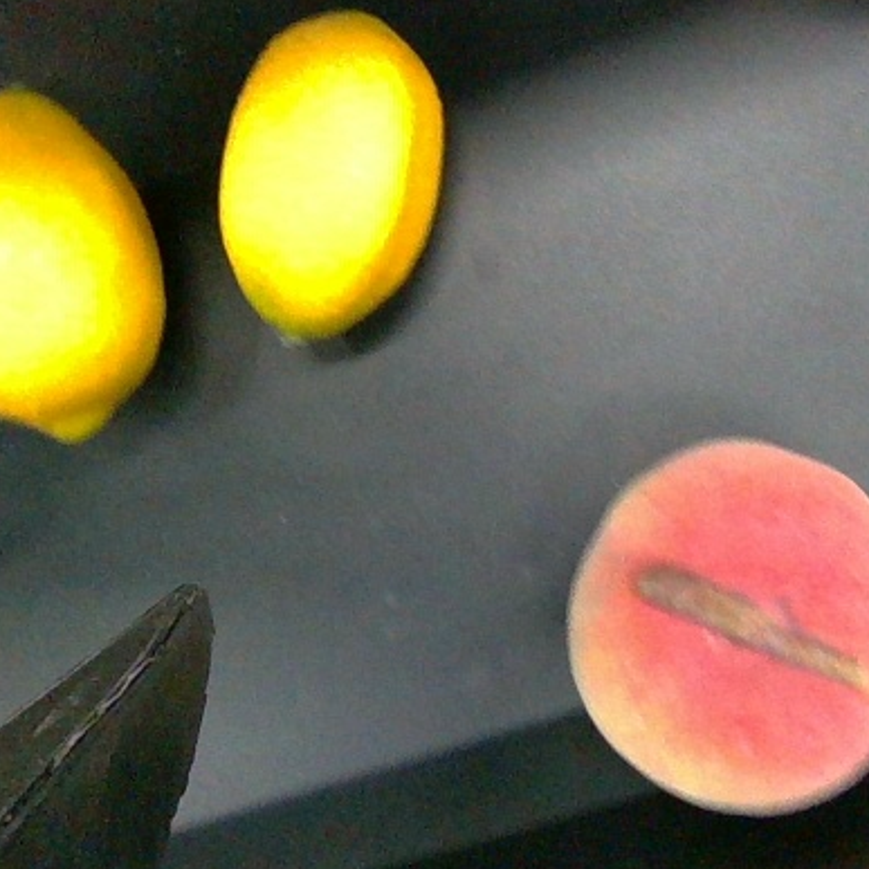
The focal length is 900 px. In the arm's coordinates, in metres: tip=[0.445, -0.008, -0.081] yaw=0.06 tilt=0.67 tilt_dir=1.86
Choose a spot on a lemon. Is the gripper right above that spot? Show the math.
Lemon: at (25, 270)
Where the gripper would land: (611, 575)
Gap right in the picture ≈ -0.146 m
Gap up in the picture ≈ 0.073 m
Picture right, in the arm's axes = (cos(yaw), sin(yaw)) = (cos(0.06), sin(0.06)) = (0.998, 0.060)
Picture up, in the arm's axes = (-sin(yaw), cos(yaw)) = (-0.060, 0.998)
Move = gap right * picture right + gap up * picture up = -0.146 * (0.998, 0.060) + 0.073 * (-0.060, 0.998) = (-0.150, 0.064) m
Goal = tip + move = (0.445, -0.008) + (-0.150, 0.064) = (0.295, 0.056) m
Distance to move = sqrt((-0.150)^2 + 0.064^2) = 0.163 m
Lined up (within 0.02 m)? 0.163 >= 0.02, so no
